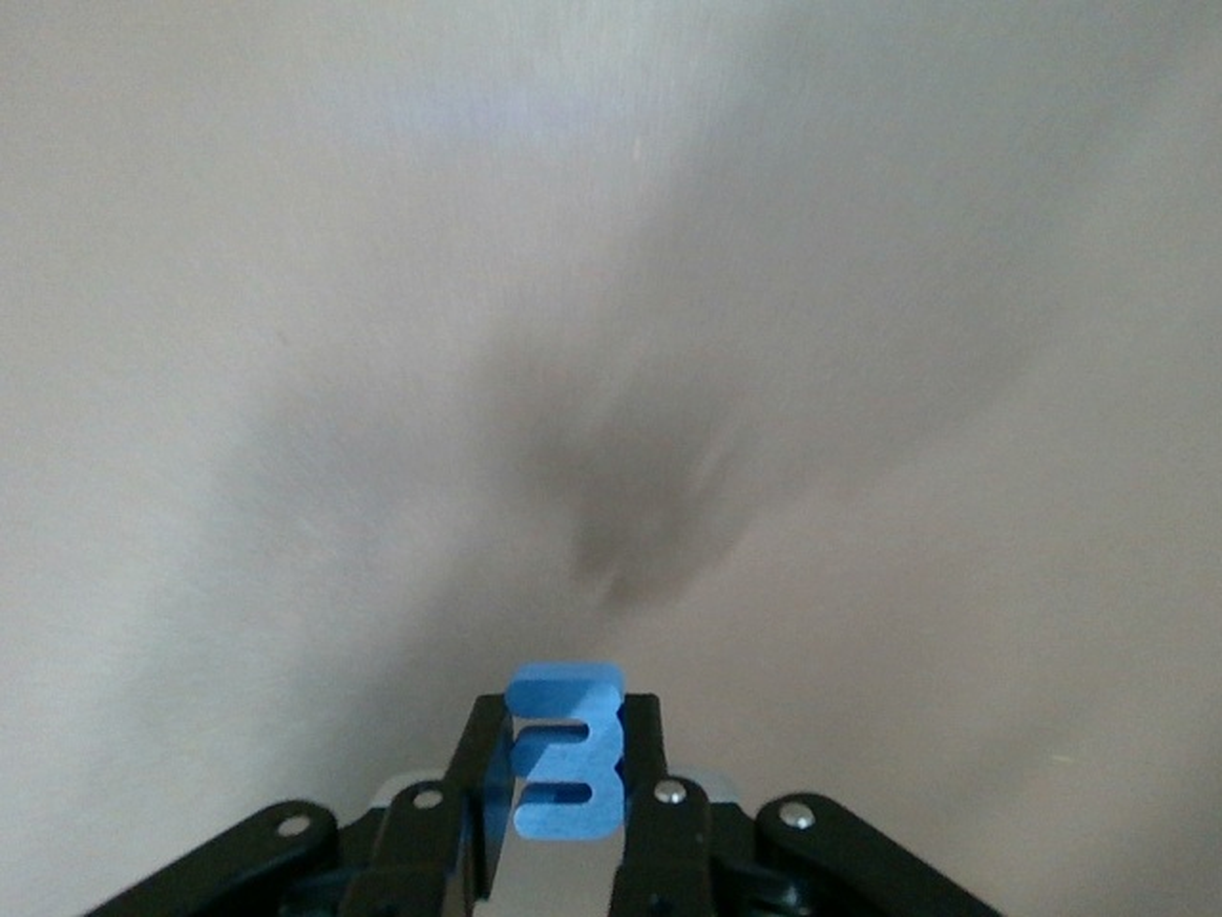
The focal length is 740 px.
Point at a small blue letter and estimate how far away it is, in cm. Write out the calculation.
Pixel: (566, 755)
Edge pixels: (565, 663), (565, 839)
Apparent size = 839 - 663 = 176 px
Actual size ≈ 3.6 cm
Distance = focal length * actual size / apparent size = 740 * 3.6 / 176 = 15.1 cm
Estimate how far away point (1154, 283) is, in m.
0.201
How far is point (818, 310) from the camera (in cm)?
19.6
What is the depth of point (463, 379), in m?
0.193
